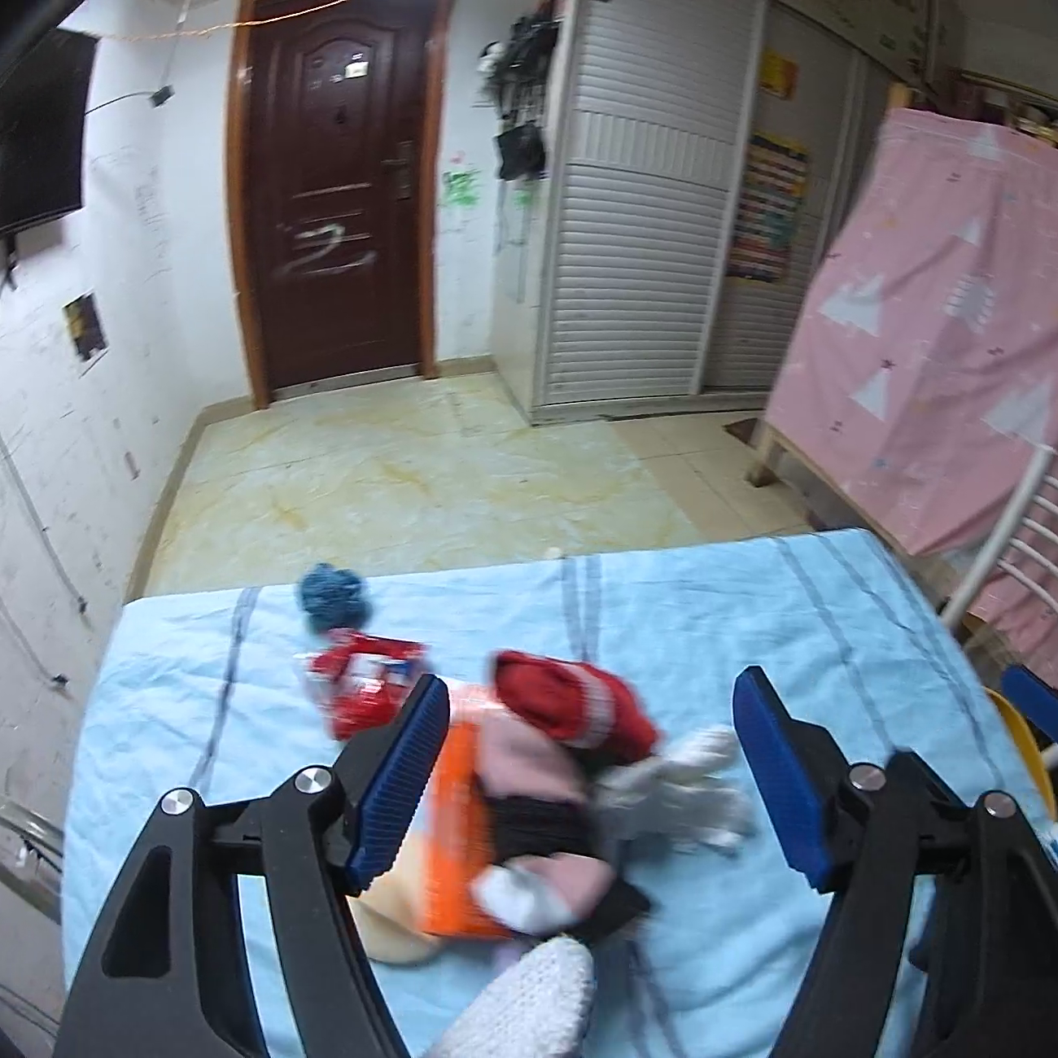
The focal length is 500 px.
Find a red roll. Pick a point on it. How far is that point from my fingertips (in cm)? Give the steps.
Where the fingertips would meet: at (586, 684), depth ~ 13.1 cm
Red roll: at (577, 705), depth ~ 17.0 cm
Ahead = object depth - fingertip depth = 17.0 - 13.1 = 3.9 cm
Right of the fingertips ~ -0.3 cm
Down from the fingertips ~ 1.8 cm
Total distance = sqrt(ahead**2 + right**2 + down**2) = sqrt(3.9**2 + (-0.3)**2 + 1.8**2) = 4.3 cm
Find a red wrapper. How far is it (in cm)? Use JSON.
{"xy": [365, 680], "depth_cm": 20.6}
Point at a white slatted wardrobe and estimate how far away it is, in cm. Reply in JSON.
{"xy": [634, 212], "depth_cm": 147.1}
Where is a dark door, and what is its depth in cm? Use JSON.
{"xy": [337, 188], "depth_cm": 147.2}
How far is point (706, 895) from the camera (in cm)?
17.8
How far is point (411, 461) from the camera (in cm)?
169.9
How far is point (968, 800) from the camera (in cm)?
20.5
